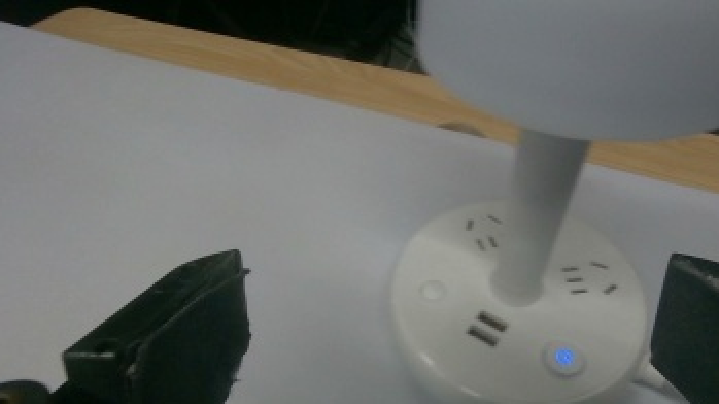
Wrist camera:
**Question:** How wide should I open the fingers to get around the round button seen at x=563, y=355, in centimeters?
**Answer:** 1.6

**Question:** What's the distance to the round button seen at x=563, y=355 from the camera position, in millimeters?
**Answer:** 187

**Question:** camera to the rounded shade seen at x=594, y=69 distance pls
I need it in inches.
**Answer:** 3.7

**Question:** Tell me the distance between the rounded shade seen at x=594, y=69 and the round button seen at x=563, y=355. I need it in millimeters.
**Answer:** 128

